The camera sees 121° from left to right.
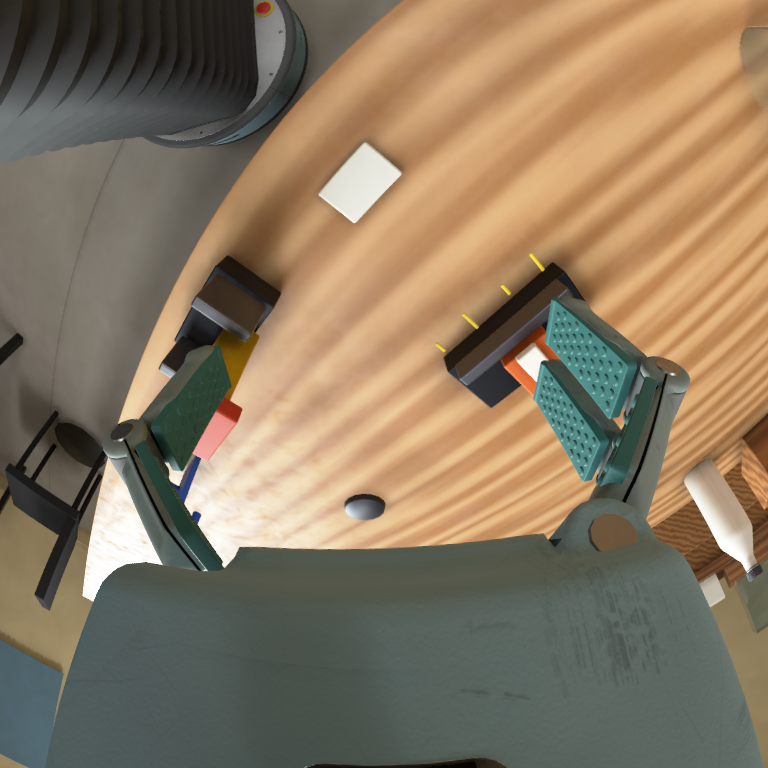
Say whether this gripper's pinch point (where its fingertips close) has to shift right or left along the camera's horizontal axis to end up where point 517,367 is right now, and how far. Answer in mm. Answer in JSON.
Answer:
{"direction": "right", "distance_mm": 110}

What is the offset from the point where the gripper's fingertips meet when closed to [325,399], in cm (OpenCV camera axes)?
(-6.1, 2.6, 24.6)

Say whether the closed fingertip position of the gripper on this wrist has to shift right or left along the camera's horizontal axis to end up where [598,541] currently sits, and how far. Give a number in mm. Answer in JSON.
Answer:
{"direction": "right", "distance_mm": 28}

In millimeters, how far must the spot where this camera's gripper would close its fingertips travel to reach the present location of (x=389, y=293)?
190

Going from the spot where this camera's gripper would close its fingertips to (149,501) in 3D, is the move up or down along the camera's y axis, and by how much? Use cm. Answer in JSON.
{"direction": "down", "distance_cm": 3.5}

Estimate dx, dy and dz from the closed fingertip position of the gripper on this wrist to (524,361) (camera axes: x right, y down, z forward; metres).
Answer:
(0.111, -0.008, 0.142)

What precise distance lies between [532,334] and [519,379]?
1.58 inches

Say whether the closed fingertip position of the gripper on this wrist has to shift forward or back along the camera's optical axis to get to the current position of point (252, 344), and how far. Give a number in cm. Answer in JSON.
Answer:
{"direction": "forward", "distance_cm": 14.8}

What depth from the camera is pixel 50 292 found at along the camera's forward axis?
1.072 metres

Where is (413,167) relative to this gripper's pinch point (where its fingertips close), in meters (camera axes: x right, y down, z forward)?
(0.022, -0.155, 0.112)

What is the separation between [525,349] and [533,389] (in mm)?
47

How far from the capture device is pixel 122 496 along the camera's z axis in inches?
19.55

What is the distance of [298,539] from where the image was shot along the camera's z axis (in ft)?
1.832

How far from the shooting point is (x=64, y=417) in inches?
59.29

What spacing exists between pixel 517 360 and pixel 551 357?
35 millimetres

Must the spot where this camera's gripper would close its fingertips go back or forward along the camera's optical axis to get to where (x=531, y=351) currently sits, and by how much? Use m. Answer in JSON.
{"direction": "forward", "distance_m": 0.137}

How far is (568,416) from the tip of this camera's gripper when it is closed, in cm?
6.8

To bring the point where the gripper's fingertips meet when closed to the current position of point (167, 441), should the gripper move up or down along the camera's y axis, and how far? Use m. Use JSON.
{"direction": "down", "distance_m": 0.026}

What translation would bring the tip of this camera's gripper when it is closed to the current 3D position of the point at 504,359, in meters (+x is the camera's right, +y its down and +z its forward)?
(0.100, -0.010, 0.160)

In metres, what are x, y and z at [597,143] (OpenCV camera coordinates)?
(0.179, -0.201, 0.220)
